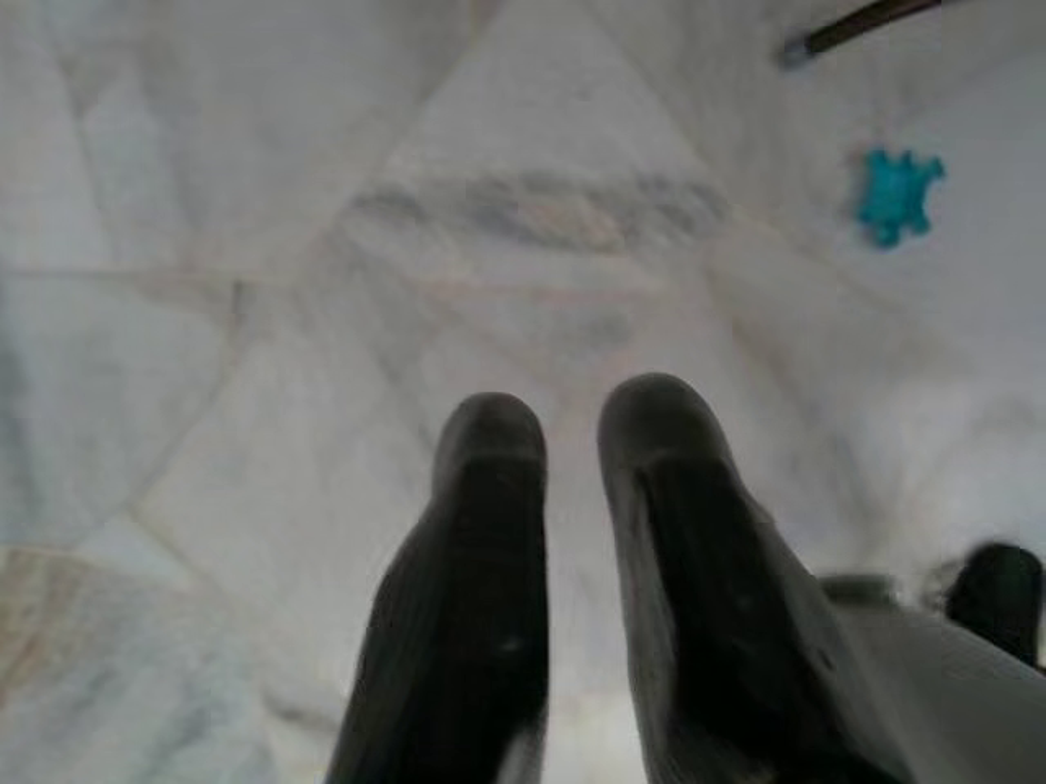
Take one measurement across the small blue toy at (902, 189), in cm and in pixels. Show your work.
True span ~ 9.0 cm
Opposite edges: (894, 245), (908, 150)
Span in the image = sqrt((908 - 894)**2 + (245 - 150)**2) = 96 px
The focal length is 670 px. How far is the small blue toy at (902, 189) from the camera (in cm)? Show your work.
Distance from the camera = focal length * true span / span in the image = 670 * 9.0 / 96 = 62.8 cm
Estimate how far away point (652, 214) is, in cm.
65.4
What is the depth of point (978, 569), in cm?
54.3
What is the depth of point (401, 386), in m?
0.678
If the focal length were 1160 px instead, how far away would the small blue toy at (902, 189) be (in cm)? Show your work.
Distance from the camera = focal length * true span / span in the image = 1160 * 9.0 / 96 = 108.8 cm
